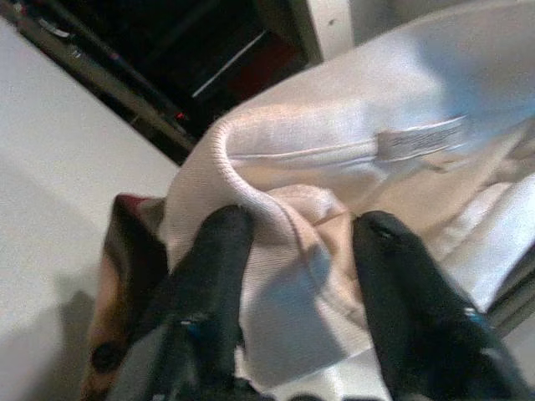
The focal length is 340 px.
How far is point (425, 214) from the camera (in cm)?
12.6
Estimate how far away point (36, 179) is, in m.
0.259
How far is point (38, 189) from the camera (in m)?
0.251
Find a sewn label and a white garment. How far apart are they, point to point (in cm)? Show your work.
Sewn label: at (424, 139), depth: about 12.9 cm
White garment: at (290, 156), depth: about 11.0 cm
Offset in the image plane: about 5.3 cm
Depth offset = 12.9 - 11.0 = 1.9 cm
Total distance = sqrt(offset in the image plane^2 + depth offset^2) = sqrt(5.3^2 + 1.9^2) = 5.6 cm
